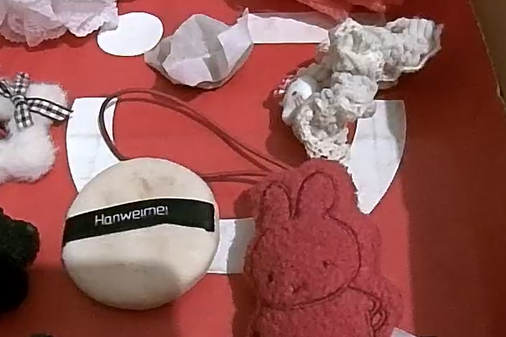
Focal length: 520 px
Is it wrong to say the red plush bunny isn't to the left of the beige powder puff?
no
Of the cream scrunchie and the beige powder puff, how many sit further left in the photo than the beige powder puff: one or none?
none
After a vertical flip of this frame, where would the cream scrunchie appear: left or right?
right
